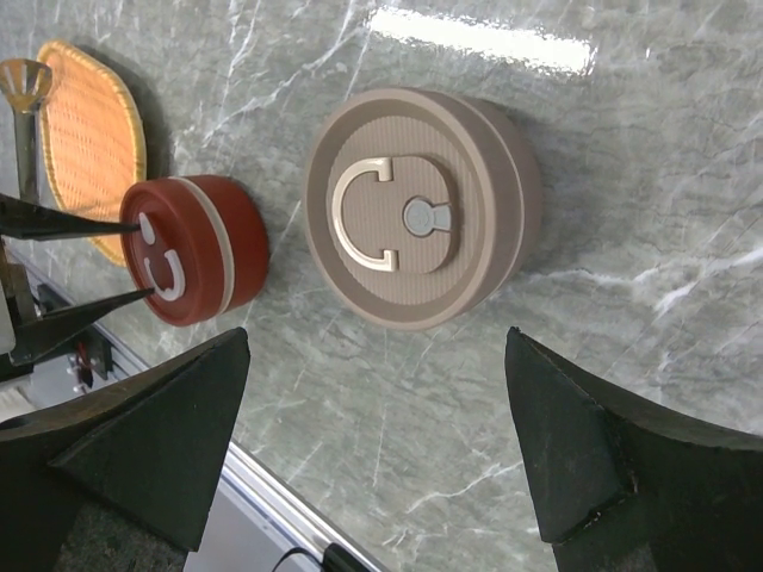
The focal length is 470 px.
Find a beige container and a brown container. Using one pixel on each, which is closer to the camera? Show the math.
Beige container: pixel (425, 197), depth ~ 20.9 cm
Brown container: pixel (203, 237), depth ~ 33.4 cm
Depths: 20.9 < 33.4
Closer: beige container
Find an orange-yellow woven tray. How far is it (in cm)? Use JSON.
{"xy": [93, 142], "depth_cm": 49.2}
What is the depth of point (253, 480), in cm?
50.5
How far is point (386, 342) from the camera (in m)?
0.334
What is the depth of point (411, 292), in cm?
23.5
